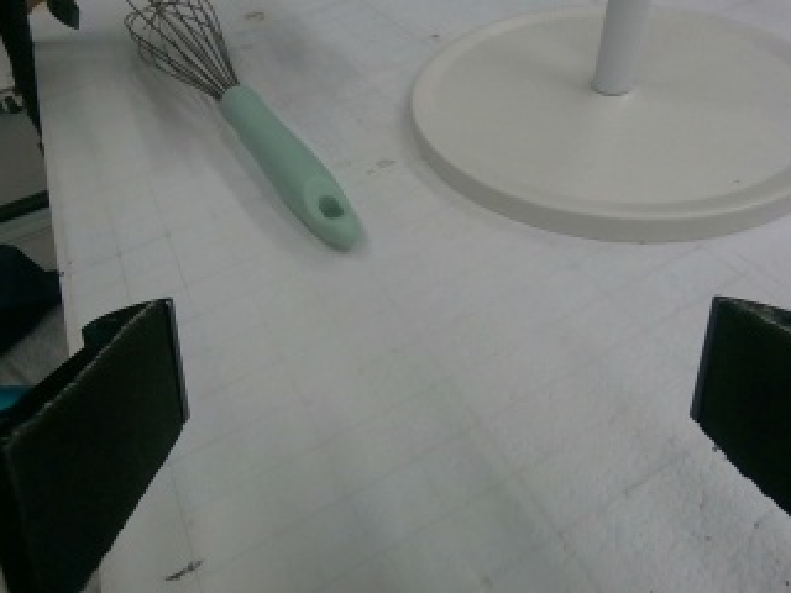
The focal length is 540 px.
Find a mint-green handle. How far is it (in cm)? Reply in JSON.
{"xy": [290, 166], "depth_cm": 24.2}
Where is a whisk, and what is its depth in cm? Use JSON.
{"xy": [174, 28], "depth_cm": 41.2}
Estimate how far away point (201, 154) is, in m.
0.298
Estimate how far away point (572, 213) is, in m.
0.218
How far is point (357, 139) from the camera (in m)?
0.290
